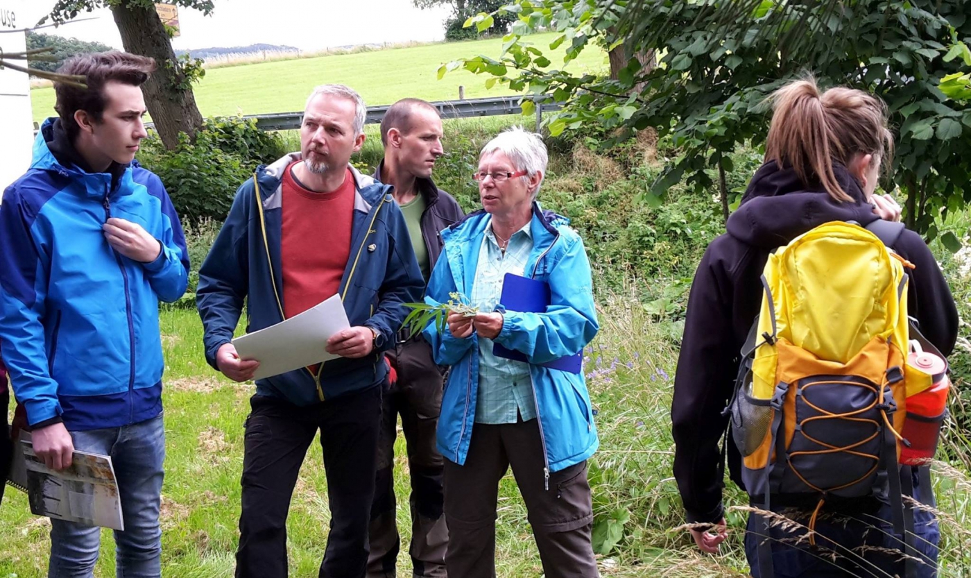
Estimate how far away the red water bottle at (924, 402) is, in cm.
191.3
